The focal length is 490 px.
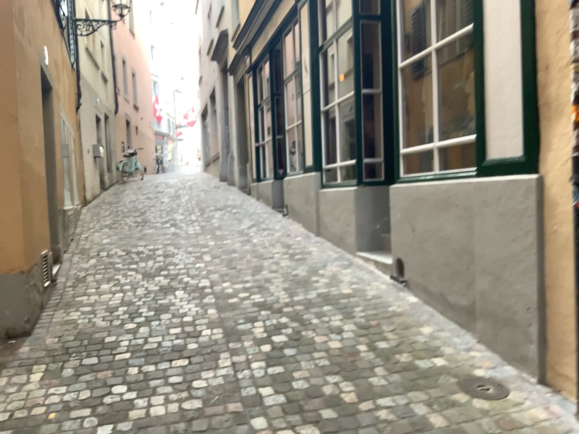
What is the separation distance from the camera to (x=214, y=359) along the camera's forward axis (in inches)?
119

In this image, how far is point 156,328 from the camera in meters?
3.52

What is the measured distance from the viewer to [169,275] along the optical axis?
4793mm

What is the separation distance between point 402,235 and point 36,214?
304cm

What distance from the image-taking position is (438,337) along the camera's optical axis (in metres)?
3.28

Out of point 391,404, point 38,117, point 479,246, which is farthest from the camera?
point 38,117

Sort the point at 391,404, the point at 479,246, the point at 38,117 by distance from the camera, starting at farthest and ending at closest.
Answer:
the point at 38,117
the point at 479,246
the point at 391,404

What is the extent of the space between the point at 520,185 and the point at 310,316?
67.9 inches

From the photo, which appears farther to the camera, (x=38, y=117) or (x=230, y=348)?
(x=38, y=117)

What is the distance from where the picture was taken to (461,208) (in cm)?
334

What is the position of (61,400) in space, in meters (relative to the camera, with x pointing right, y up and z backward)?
(-1.19, -0.98, -2.60)

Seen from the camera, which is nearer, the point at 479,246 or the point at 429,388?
the point at 429,388

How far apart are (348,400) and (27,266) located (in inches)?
107

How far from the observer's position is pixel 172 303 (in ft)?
13.2

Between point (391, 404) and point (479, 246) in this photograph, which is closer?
point (391, 404)

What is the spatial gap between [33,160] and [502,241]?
349cm

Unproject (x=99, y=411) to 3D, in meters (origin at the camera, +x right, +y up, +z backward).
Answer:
(-0.94, -0.99, -2.49)

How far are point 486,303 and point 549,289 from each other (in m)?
0.51

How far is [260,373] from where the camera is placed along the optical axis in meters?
2.84

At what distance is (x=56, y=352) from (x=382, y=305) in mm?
2351

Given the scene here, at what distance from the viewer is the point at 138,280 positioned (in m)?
4.62

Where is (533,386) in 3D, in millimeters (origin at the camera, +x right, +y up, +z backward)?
(1354, -921, -2650)

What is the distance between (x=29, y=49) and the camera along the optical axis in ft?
12.3
